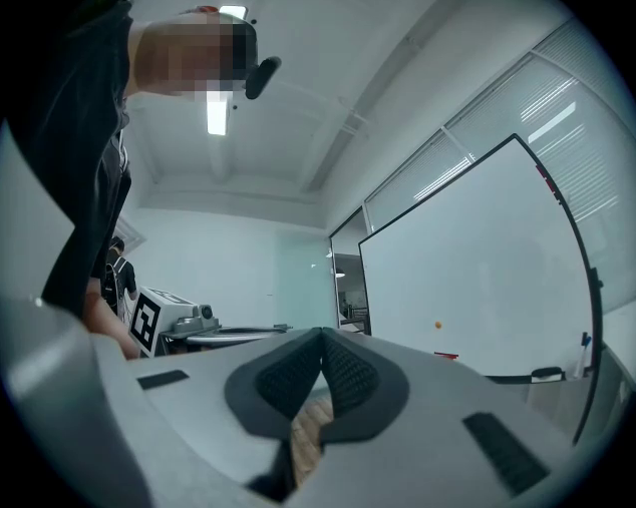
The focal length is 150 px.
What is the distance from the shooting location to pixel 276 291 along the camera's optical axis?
1.982 metres

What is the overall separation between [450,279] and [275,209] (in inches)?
100.30

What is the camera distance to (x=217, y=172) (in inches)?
80.05

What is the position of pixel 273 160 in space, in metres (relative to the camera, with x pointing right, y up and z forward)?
(-0.772, 1.604, 2.307)

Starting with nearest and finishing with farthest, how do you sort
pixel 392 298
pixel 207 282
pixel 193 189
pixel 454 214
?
pixel 454 214 → pixel 392 298 → pixel 207 282 → pixel 193 189

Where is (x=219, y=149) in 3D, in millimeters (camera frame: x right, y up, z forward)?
(-1387, 1456, 1648)

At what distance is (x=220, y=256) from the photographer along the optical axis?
1.880 m

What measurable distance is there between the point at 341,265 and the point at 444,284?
7.504 ft

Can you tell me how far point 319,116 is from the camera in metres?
1.641

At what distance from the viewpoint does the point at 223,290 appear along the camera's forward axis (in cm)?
177.4

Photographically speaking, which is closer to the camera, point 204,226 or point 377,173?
point 377,173

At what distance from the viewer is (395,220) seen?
906 millimetres

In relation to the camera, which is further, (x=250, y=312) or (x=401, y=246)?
(x=250, y=312)

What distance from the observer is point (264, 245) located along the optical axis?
83.50 inches

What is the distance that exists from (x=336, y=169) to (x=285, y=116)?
3.892 ft

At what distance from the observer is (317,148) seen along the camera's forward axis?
1.991m

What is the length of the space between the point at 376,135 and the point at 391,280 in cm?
176.2
